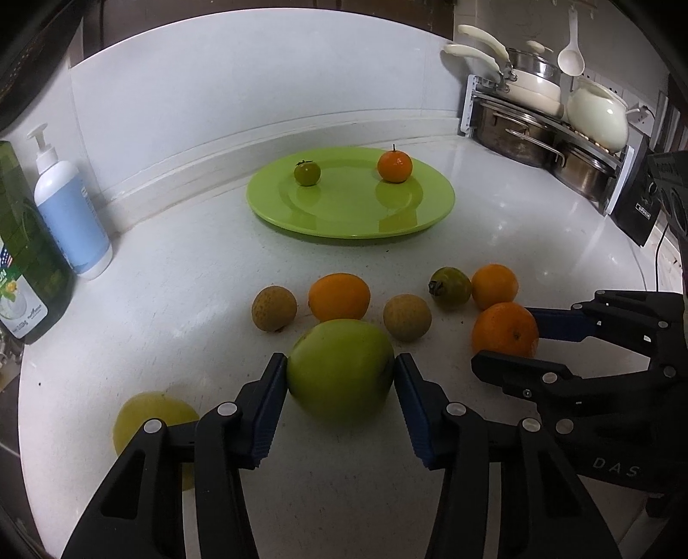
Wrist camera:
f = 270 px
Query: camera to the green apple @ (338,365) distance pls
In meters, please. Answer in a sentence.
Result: Along the camera's viewing axis, the green apple @ (338,365) is 0.097 m out.
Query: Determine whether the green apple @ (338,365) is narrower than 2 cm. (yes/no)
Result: no
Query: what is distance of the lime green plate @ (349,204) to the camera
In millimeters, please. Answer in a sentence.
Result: The distance from the camera to the lime green plate @ (349,204) is 255 mm.
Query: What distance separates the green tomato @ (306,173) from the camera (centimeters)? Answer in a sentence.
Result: From where the picture was taken, the green tomato @ (306,173) is about 27.0 cm away.
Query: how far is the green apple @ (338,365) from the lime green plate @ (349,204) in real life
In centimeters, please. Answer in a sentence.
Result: Measured in 3D, the distance from the lime green plate @ (349,204) to the green apple @ (338,365) is 19.7 cm.
